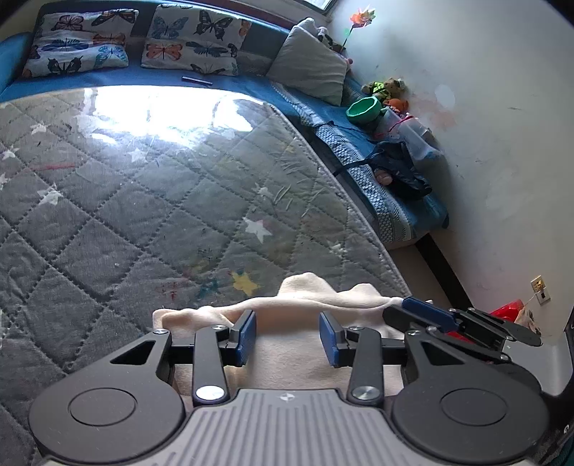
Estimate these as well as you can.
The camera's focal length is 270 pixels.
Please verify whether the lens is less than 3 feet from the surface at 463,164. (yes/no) no
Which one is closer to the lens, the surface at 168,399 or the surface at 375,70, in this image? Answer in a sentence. Looking at the surface at 168,399 and the surface at 375,70, the camera sits closer to the surface at 168,399.
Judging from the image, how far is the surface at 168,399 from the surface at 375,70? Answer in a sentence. Taking depth into account, the surface at 168,399 and the surface at 375,70 are 8.0 feet apart.
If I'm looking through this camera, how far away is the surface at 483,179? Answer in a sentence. From the viewpoint of this photo, the surface at 483,179 is 4.4 feet away.
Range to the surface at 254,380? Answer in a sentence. From the viewpoint of this photo, the surface at 254,380 is 0.4 feet away.
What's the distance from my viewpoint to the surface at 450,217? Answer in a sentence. The z-distance from the camera to the surface at 450,217 is 5.2 feet.
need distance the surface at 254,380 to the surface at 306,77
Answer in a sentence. The straight-line distance between the surface at 254,380 and the surface at 306,77 is 6.4 feet.
